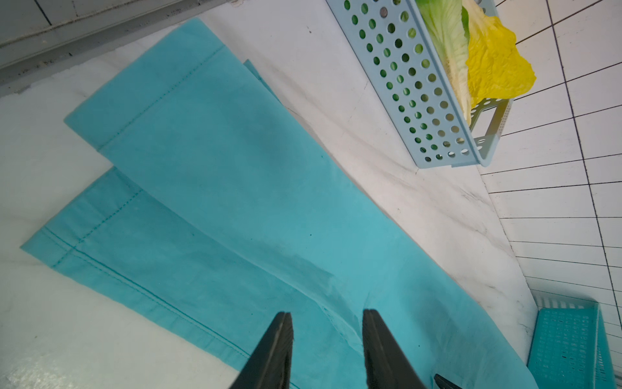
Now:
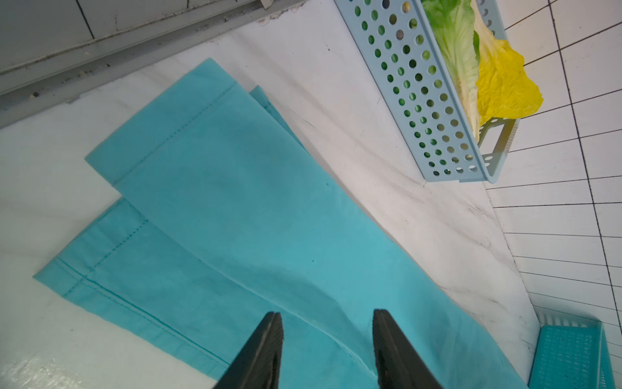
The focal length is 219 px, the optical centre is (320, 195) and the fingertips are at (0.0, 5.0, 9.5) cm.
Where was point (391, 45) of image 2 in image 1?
[375, 25]
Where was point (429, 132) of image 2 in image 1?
[418, 116]
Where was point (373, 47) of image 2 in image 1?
[357, 27]
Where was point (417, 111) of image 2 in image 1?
[405, 94]
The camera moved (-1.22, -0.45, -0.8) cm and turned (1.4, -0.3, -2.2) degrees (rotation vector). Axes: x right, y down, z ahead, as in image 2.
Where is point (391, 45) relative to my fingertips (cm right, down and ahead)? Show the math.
In image 1: (375, 25)
Lens distortion: small, but non-square pixels can throw off triangulation
Depth by eye: about 24.2 cm
Right of the camera: about 7.8 cm
Down from the camera: about -15.5 cm
From the fingertips = (right, down, depth) - fingertips = (7.8, -15.5, 24.2) - (0.0, 5.0, 9.5) = (7.8, -20.5, 14.7) cm
If I closed now, would that point be between the fingertips? no
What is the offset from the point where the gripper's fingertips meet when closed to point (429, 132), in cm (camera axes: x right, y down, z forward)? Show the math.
In image 1: (418, 116)
Lens distortion: small
With the camera's turn undone = (418, 116) rotated by (-1.4, 0.3, 2.2) degrees = (421, 126)
Disparity in x = 421 - 429 = -8 px, too small to triangulate
Depth by eye: about 27.4 cm
Right of the camera: about 13.5 cm
Down from the camera: about -7.4 cm
From the fingertips = (right, down, depth) - fingertips = (13.5, -7.4, 27.4) - (0.0, 5.0, 9.5) = (13.5, -12.4, 17.9) cm
If I closed now, would that point be between the fingertips? no
